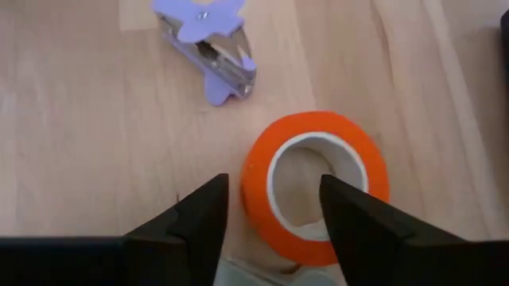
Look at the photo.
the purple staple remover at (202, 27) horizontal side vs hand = left
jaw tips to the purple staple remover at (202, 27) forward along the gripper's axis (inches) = 0.3
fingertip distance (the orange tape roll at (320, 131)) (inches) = 1.2
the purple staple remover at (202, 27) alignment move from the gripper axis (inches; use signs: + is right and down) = (-1.1, -2.4)
